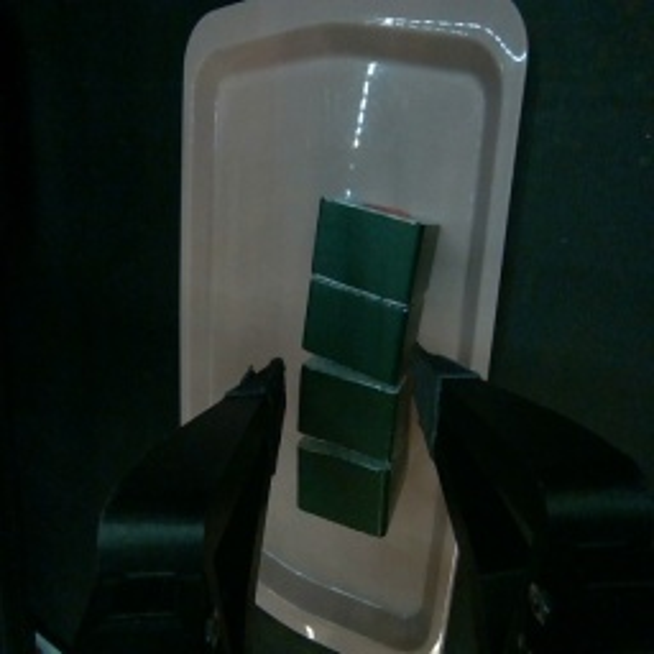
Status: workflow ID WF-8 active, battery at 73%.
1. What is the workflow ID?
The workflow ID is WF-8.
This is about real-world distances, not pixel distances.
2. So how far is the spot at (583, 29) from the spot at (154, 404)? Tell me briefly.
Estimated: 24.8 centimeters.
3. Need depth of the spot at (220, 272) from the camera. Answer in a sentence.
Its depth is about 20.7 centimeters.
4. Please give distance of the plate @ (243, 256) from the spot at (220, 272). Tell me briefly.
1.6 centimeters or so.
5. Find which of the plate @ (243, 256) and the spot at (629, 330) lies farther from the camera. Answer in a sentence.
The plate @ (243, 256) is deeper.
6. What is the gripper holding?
Nothing, its jaws are open
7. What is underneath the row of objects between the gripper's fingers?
A pale rectangular tray
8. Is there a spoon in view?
No, there is no spoon in view.
